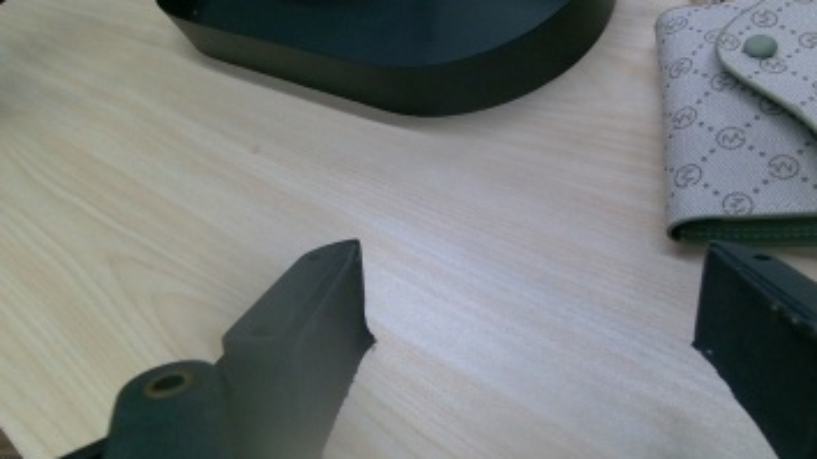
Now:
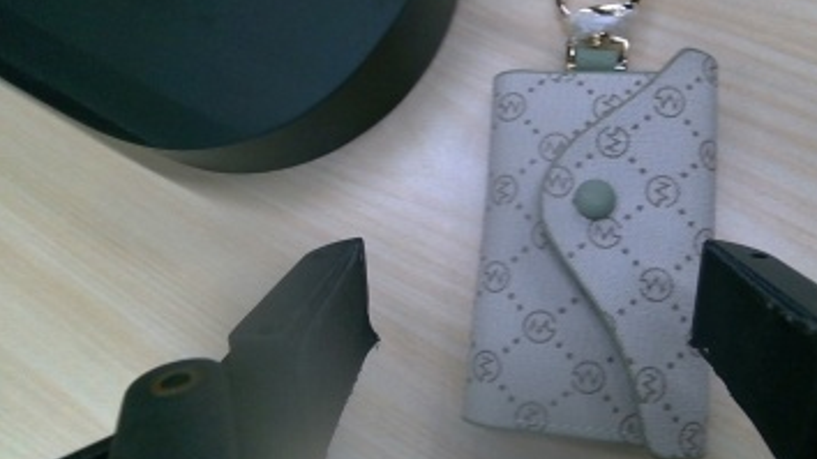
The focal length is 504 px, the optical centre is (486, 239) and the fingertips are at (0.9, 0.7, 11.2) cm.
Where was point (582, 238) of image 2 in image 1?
[755, 69]
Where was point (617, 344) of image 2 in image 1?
[807, 126]
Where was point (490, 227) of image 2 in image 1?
[673, 92]
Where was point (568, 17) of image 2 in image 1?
out of view
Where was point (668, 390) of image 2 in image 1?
out of view
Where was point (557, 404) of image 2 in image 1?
[759, 191]
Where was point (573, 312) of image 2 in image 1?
[758, 125]
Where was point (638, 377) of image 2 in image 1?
out of view
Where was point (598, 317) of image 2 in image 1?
[784, 113]
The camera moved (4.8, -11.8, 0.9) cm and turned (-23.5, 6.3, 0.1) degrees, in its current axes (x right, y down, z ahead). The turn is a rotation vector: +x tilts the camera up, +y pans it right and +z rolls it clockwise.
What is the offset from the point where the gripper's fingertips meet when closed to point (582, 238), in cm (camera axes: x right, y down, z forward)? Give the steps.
In image 1: (755, 69)
Lens distortion: small
Without the rotation = (755, 69) rotated by (23.5, -6.3, -0.1) degrees = (746, -196)
Parallax in y = -196 - 238 = -434 px
Pixels from centre = -196 - 239 = -435 px
Depth = (focal length * move down - pixels from centre * move ahead) / parallax = (504 * (-11.8) - (-435) * 0.9) / (-434) = (-5947.2 - (-391.5)) / (-434) = -5555.7 / (-434) = 12.8 cm
Right of the camera = (x - centre x) * depth / focal length = (582 - 486) * 12.8 / 504 = 2.4 cm
Down from the camera = (y - centre y) * depth / focal length = (238 - 239) * 12.8 / 504 = 0.0 cm
From the fingertips = (right, down, depth) - fingertips = (2.4, 0.0, 12.8) - (0.9, 0.7, 11.2) = (1.5, -0.7, 1.6) cm
Would closing now pinch that exact spot? no
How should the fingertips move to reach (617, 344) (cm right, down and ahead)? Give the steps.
In image 1: (807, 126)
Lens distortion: small
Without the rotation = (807, 126) rotated by (23.5, -6.3, -0.1) degrees = (787, -111)
Parallax in y = -111 - 344 = -455 px
Pixels from centre = -111 - 239 = -350 px
Depth = (focal length * move down - pixels from centre * move ahead) / parallax = (504 * (-11.8) - (-350) * 0.9) / (-455) = (-5947.2 - (-315)) / (-455) = -5632.2 / (-455) = 12.4 cm
Right of the camera = (x - centre x) * depth / focal length = (617 - 486) * 12.4 / 504 = 3.2 cm
Down from the camera = (y - centre y) * depth / focal length = (344 - 239) * 12.4 / 504 = 2.6 cm
From the fingertips = (right, down, depth) - fingertips = (3.2, 2.6, 12.4) - (0.9, 0.7, 11.2) = (2.3, 1.9, 1.2) cm
Would closing now pinch that exact spot? no
